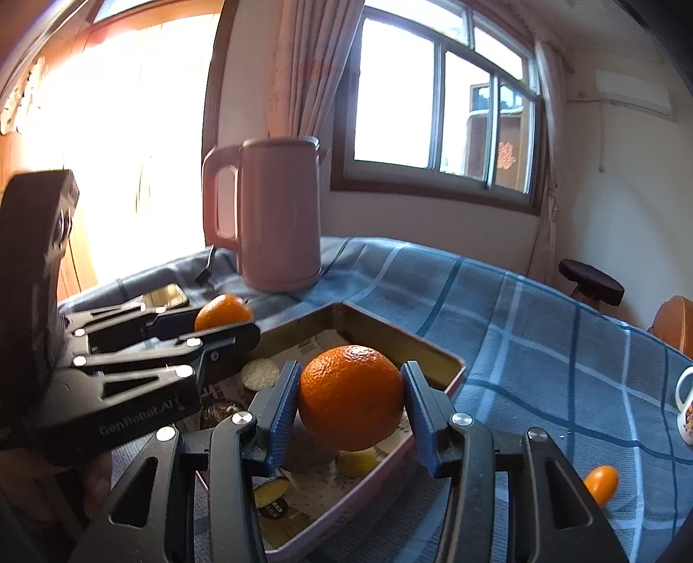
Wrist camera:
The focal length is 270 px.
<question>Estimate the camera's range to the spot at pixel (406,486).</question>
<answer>About 142 millimetres</answer>
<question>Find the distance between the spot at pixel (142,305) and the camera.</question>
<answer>About 144 millimetres</answer>
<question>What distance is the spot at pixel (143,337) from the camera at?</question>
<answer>About 131 millimetres</answer>
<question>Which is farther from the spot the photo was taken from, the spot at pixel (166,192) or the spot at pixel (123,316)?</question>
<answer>The spot at pixel (166,192)</answer>
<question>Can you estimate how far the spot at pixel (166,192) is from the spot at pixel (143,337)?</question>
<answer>About 1096 millimetres</answer>
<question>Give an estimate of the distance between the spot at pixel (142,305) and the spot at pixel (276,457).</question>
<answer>About 150 millimetres</answer>
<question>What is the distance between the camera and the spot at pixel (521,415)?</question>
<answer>About 191 millimetres</answer>
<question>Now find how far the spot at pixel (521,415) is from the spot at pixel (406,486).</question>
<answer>About 132 millimetres</answer>
